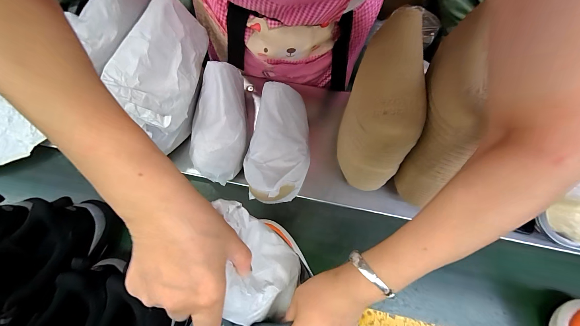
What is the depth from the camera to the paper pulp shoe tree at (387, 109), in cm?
39.0
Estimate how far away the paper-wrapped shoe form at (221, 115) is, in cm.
44.6
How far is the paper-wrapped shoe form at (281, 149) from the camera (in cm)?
43.1
